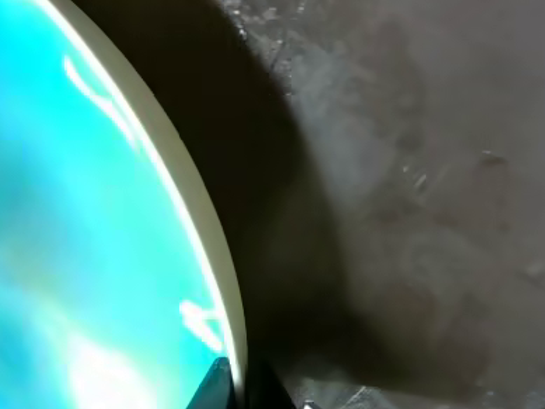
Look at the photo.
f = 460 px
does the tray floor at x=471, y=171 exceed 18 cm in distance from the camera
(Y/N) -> N
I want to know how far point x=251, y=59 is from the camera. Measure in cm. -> 8.2
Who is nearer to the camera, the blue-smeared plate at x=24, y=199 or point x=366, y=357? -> point x=366, y=357
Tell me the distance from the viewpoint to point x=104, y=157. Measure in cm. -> 9.7
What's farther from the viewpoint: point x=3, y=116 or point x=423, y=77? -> point x=3, y=116
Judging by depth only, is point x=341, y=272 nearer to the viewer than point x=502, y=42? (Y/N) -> N
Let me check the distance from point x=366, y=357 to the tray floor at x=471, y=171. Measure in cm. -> 4.2
